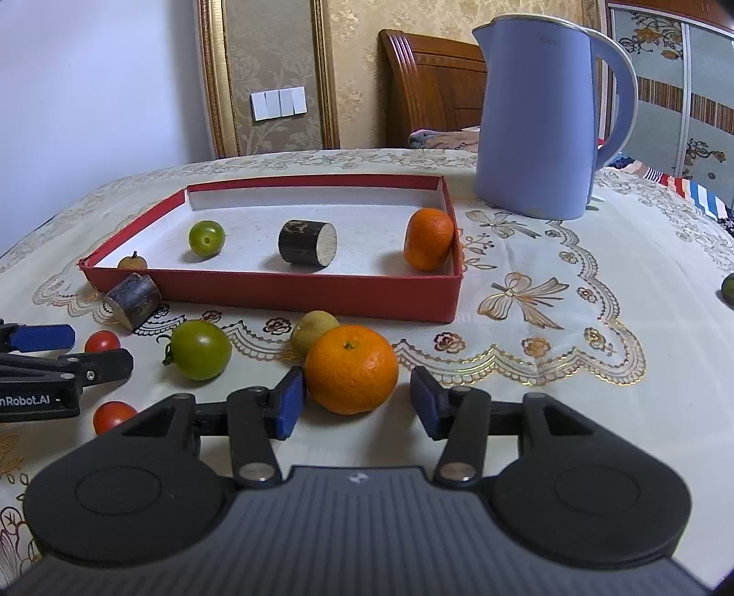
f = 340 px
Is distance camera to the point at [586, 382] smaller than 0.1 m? No
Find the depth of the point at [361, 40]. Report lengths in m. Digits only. 0.992
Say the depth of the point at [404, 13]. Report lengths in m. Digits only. 1.012
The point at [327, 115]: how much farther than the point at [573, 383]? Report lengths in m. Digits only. 0.877
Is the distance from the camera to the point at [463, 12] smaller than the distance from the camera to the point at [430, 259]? No
